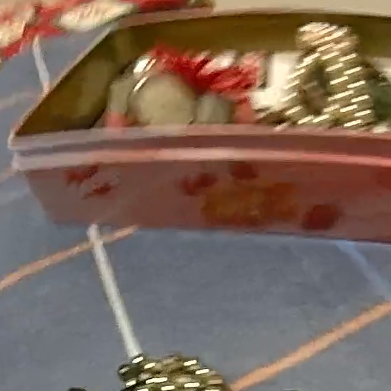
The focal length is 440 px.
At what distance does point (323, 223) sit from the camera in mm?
163

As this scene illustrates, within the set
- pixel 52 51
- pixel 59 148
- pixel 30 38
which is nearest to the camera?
pixel 59 148

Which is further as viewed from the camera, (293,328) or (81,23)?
(81,23)

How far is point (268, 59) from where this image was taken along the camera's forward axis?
0.909 feet

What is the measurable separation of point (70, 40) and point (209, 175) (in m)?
0.284

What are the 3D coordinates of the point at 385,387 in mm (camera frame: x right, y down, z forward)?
(60, 57, 116)

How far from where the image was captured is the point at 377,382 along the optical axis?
0.387 feet

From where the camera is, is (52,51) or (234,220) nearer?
(234,220)

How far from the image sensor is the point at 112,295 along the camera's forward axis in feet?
0.530

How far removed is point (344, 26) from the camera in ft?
0.815

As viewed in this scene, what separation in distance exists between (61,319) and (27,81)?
0.782ft

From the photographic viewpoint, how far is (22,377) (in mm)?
140

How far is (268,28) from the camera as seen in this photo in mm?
263

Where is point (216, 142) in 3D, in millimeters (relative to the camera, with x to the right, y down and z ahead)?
(8, -19, 153)

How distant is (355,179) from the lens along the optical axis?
0.146 meters

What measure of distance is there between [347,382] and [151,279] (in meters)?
0.083

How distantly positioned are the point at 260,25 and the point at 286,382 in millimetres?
219
